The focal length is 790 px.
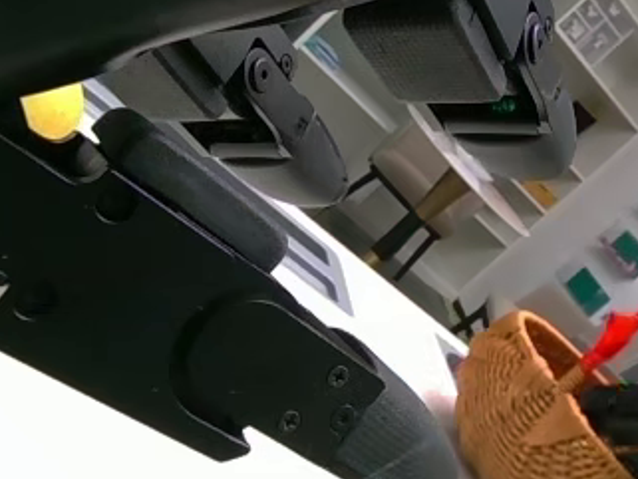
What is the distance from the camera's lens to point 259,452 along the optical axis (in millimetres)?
375

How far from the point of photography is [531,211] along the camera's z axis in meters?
4.21

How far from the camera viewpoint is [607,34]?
402.3cm

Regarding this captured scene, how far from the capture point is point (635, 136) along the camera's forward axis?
159.59 inches

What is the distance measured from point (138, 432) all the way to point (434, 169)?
316.7 centimetres

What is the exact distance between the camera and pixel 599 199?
13.265 ft

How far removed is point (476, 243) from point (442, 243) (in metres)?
0.19

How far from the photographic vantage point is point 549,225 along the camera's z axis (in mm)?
4220

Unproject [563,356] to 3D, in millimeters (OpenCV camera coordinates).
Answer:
(174, 84, 552)

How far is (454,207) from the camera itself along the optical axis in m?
3.31

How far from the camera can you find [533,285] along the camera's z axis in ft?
13.34

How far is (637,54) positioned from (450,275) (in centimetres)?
160.4

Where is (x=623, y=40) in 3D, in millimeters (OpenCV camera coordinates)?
(1652, -1081, 4047)

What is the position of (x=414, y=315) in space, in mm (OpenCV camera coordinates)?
(87, 68, 717)

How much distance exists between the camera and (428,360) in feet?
2.14
